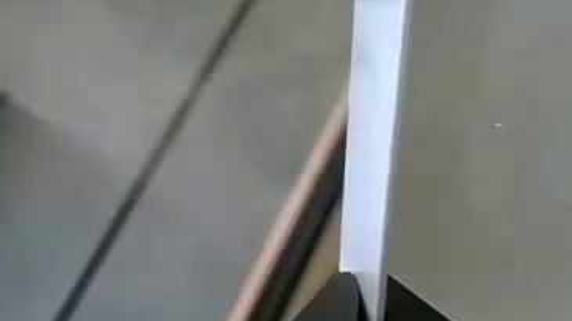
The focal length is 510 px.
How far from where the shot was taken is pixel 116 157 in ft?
6.970

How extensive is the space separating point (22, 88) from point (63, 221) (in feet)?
3.569

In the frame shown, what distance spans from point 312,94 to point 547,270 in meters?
1.613

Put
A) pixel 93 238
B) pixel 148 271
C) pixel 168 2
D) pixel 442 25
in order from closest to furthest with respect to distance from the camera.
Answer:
pixel 442 25 < pixel 148 271 < pixel 93 238 < pixel 168 2

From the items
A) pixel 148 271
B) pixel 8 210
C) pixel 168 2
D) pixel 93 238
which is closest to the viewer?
pixel 148 271

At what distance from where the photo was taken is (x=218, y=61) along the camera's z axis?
83.56 inches

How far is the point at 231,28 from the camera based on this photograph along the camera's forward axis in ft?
7.188

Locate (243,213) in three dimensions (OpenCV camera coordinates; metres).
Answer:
(-0.134, 0.174, 1.641)

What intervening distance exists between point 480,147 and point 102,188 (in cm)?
205.7

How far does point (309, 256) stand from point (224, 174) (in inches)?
55.48

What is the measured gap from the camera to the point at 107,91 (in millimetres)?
2406

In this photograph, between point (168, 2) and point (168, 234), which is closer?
point (168, 234)

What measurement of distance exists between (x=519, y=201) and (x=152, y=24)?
8.324 ft

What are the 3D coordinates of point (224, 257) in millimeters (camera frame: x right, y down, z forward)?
(-189, 306, 1584)

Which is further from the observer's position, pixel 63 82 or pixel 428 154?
pixel 63 82

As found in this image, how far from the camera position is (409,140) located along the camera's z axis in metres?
0.174

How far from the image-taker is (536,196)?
17.4cm

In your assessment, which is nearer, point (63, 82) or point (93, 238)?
point (93, 238)

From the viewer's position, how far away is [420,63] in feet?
0.569

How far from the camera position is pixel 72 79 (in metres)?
2.609

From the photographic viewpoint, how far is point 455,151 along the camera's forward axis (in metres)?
0.174

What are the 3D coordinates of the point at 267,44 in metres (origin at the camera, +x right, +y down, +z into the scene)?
(-0.068, -0.444, 2.027)

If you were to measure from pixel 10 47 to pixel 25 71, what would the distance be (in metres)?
0.347
